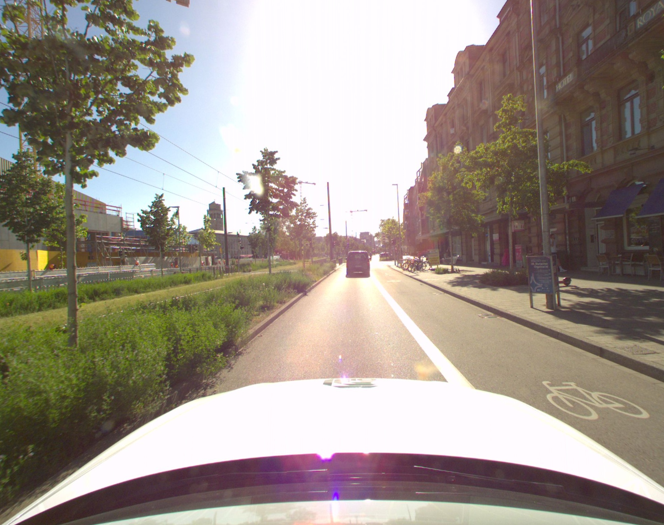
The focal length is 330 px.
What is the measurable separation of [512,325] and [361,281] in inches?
471

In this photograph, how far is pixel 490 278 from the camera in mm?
12886

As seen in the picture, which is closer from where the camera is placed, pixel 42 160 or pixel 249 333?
pixel 42 160

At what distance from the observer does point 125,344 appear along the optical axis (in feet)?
12.2

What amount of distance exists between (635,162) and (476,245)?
16.0m

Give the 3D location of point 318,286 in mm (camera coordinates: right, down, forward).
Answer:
(-615, 1132, 15916)

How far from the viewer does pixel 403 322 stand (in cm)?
731

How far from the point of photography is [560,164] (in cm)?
1148

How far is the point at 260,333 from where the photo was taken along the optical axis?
21.5 feet

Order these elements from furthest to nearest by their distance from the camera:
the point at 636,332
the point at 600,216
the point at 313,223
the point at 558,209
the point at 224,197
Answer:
the point at 224,197
the point at 313,223
the point at 558,209
the point at 600,216
the point at 636,332

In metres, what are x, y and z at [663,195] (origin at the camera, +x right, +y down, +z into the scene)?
(11.47, -2.27, 10.77)

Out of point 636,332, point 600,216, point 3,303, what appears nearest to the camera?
point 636,332

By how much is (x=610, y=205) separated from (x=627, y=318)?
991 cm

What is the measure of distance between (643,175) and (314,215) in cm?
1803

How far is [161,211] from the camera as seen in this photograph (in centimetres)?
2363

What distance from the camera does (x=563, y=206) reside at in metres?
14.3

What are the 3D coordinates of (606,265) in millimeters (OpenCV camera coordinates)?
(11002, 122, 12650)

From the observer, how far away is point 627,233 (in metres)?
13.3

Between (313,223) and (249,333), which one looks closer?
(249,333)

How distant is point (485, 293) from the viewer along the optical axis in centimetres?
1065

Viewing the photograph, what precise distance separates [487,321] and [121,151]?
7215 millimetres

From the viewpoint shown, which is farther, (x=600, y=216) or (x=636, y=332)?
(x=600, y=216)

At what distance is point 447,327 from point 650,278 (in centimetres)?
948
